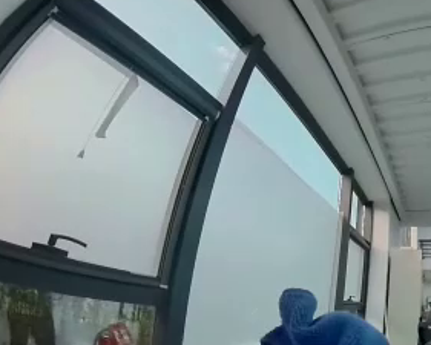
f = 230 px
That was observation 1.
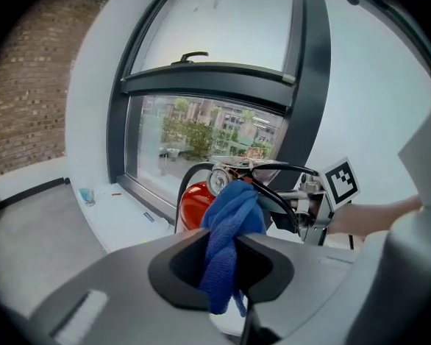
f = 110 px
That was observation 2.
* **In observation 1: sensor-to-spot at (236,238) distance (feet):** 4.1
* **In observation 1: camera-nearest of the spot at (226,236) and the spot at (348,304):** spot at (226,236)
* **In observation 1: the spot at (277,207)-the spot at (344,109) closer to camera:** spot at (277,207)
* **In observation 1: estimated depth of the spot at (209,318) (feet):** 3.3
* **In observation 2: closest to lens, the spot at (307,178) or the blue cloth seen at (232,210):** blue cloth seen at (232,210)
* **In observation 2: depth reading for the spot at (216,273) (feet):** 0.2
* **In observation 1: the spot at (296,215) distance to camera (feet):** 5.4
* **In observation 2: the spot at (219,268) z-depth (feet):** 0.2
